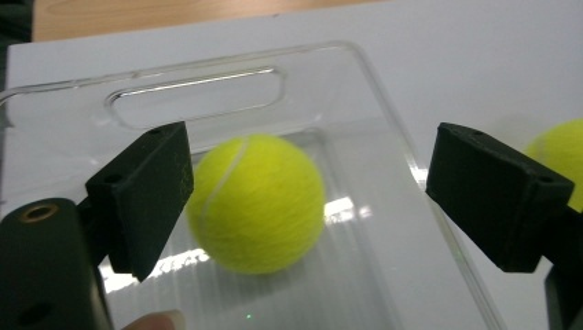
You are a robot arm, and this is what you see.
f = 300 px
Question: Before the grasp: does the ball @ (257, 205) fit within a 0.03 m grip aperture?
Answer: no

